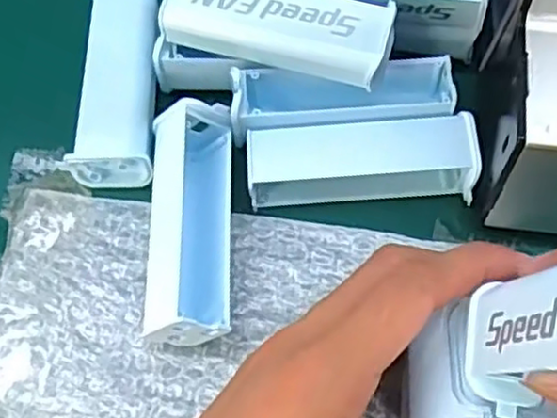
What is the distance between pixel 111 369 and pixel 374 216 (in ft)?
0.438

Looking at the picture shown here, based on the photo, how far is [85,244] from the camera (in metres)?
0.320

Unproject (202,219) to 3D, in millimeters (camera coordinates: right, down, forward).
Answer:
(-34, 5, 318)

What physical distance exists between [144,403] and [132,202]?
0.306 ft

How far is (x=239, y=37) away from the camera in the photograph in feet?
1.014

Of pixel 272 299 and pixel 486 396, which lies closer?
pixel 486 396

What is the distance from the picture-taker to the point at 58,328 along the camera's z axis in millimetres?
302

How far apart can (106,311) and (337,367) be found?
0.127 metres

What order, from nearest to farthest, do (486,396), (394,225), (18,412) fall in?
(486,396) < (18,412) < (394,225)

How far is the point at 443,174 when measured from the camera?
323 mm

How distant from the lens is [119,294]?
0.308 meters

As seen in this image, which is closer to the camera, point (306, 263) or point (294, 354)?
point (294, 354)

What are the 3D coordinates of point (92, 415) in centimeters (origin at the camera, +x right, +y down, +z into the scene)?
(-7.4, 8.2, 28.4)

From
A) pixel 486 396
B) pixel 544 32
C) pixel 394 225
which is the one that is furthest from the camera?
pixel 394 225

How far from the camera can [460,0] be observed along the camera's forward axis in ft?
1.000

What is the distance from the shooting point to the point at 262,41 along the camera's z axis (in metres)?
0.308

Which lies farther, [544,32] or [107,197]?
[107,197]

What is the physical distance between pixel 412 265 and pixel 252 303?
0.312ft

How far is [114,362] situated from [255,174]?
98mm

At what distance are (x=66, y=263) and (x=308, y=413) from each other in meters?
0.149

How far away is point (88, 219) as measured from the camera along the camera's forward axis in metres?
0.325

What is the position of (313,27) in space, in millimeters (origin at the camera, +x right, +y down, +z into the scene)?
(15, -78, 301)

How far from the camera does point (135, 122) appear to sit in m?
0.325
